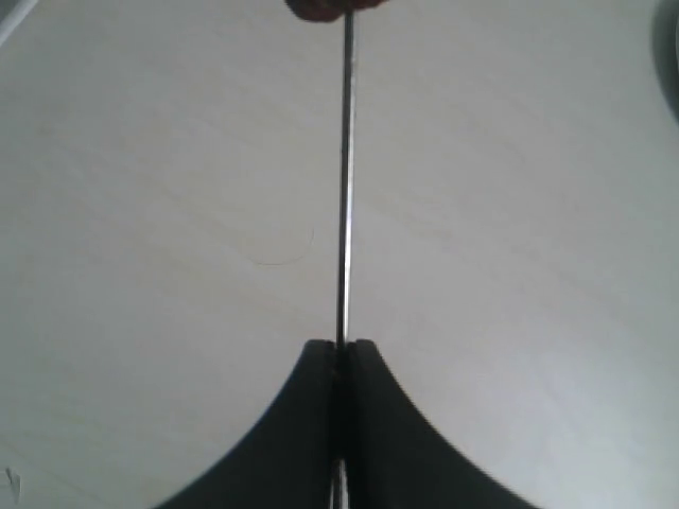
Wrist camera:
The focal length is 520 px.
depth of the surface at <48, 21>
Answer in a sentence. The distance from the camera to the surface at <48, 21> is 304 mm.
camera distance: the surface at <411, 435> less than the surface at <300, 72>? yes
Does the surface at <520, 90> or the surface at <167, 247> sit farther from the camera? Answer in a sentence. Between the surface at <167, 247> and the surface at <520, 90>, the one that lies farther from the camera is the surface at <520, 90>.
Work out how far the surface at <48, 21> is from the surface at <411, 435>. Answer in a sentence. The actual distance between the surface at <48, 21> and the surface at <411, 435> is close to 325 mm.
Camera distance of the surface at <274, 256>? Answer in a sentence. The surface at <274, 256> lies at roughly 330 mm from the camera.
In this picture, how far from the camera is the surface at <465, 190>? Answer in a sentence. The estimated depth of the surface at <465, 190> from the camera is 392 mm.
